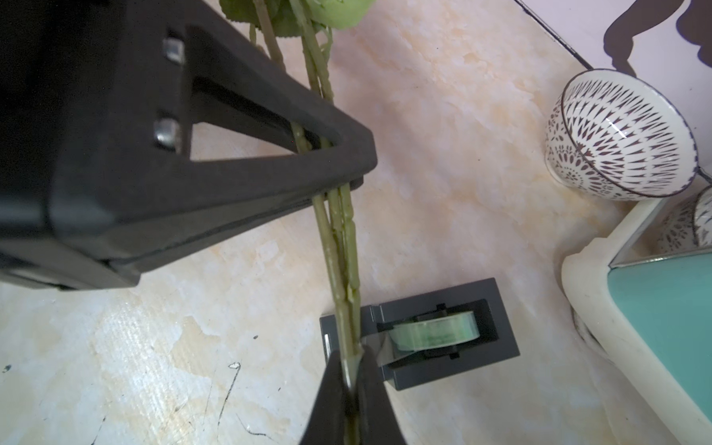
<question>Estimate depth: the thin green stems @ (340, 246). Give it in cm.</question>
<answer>~9.0cm</answer>
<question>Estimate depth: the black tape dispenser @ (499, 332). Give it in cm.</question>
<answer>~16.3cm</answer>
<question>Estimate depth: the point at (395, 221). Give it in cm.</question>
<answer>~23.5cm</answer>
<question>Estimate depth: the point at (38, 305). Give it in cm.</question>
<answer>~18.7cm</answer>
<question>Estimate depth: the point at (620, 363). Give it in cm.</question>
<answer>~20.8cm</answer>
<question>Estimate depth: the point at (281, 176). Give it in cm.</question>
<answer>~7.1cm</answer>
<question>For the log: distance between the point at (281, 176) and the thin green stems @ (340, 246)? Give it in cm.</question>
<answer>~3.0cm</answer>
